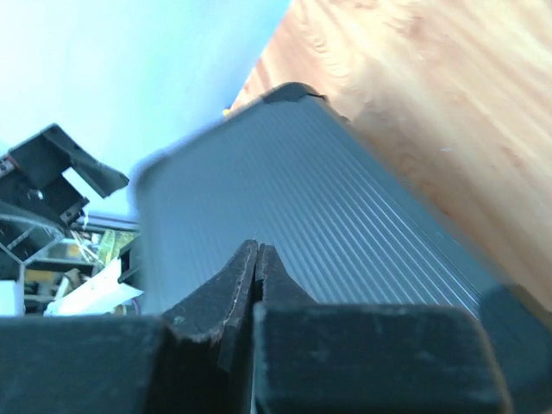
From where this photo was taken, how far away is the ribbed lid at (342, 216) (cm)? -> Around 28.1 cm.
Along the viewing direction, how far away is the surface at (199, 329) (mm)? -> Around 67 mm.
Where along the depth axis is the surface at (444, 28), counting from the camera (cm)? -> Around 35.2 cm.
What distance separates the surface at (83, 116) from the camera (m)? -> Around 0.714 m.
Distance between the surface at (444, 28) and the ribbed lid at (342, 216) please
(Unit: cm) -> Around 22.2 cm.
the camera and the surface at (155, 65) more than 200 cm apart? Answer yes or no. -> No.
